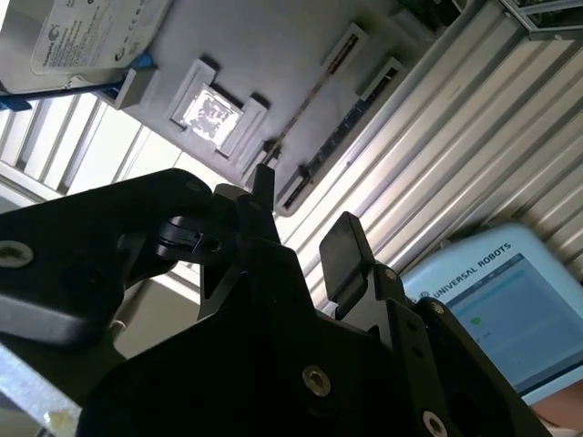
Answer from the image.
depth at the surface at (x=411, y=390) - 68 mm
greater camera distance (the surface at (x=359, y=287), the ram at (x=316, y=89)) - The ram at (x=316, y=89)
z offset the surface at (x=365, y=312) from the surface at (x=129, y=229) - 22 mm
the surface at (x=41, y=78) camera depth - 180 mm
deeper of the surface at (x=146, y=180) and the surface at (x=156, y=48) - The surface at (x=156, y=48)
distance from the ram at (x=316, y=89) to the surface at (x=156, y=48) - 126 mm
